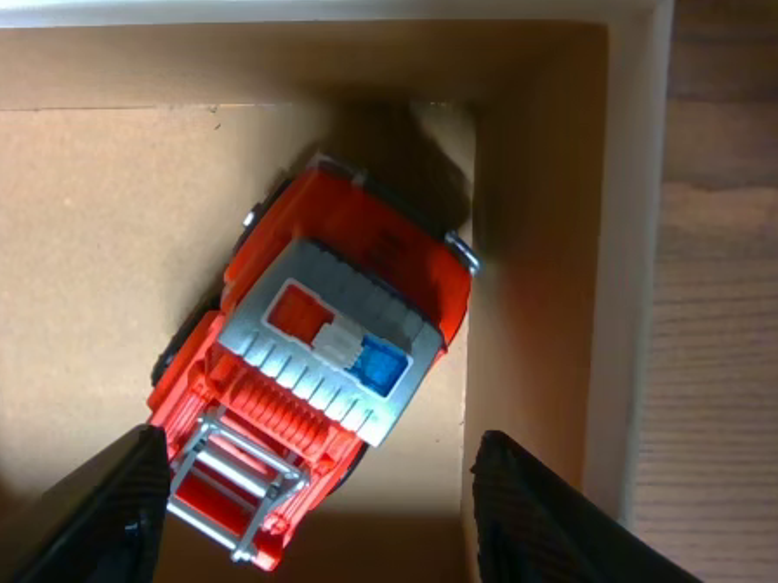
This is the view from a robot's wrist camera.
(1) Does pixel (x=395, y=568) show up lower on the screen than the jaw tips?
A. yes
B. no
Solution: A.
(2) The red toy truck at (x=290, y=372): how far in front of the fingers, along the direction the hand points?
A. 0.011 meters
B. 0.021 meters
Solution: B.
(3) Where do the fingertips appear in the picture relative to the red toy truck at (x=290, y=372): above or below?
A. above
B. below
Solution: B.
